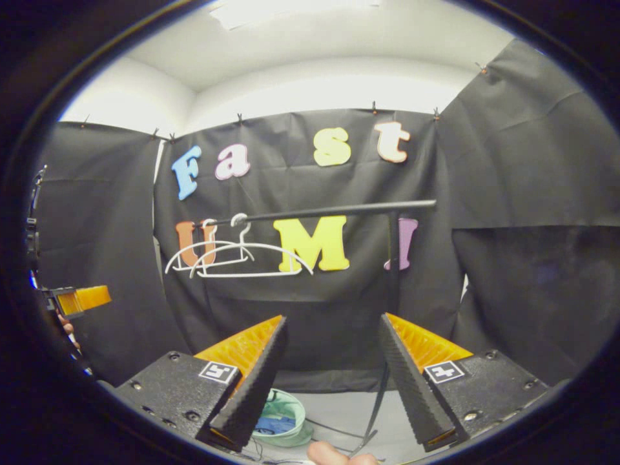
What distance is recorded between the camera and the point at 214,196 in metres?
1.00

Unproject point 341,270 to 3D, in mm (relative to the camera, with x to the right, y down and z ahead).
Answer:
(142, 201, 927)

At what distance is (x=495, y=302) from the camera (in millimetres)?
550

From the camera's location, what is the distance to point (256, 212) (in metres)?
0.97

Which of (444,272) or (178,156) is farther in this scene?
(178,156)

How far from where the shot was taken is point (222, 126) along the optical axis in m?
1.03

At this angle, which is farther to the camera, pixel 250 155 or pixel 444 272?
pixel 250 155

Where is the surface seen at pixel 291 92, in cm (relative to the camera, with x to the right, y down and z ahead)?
(-14.8, -100.0, 102.3)

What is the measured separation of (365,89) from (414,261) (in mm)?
1247

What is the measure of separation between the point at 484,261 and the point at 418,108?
1.13 metres

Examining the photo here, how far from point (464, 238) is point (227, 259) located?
117.0cm

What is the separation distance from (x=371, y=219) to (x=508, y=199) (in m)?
0.62

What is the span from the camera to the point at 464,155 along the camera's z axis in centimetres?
71.7

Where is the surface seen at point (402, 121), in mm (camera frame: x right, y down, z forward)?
(512, -742, 947)

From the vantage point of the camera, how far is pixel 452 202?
87.2 cm

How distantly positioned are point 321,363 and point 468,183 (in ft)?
4.32

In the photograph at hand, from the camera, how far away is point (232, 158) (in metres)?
1.00

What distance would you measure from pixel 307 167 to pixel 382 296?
2.658ft

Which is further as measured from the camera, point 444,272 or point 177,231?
point 177,231

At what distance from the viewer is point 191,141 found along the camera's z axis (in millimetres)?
1038

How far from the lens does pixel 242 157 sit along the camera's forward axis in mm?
1001
